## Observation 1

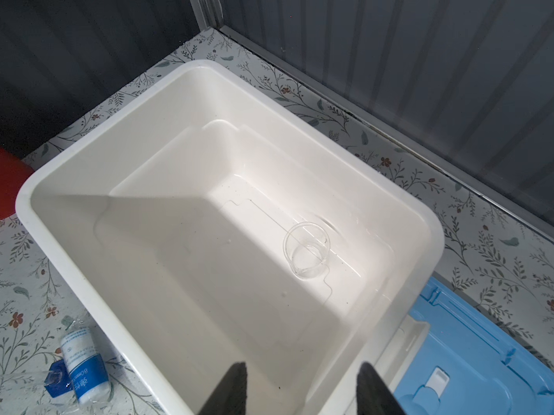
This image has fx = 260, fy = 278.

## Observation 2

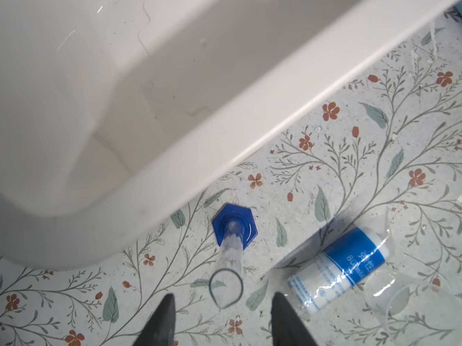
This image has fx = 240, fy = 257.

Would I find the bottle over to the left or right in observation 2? right
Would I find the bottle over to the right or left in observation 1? left
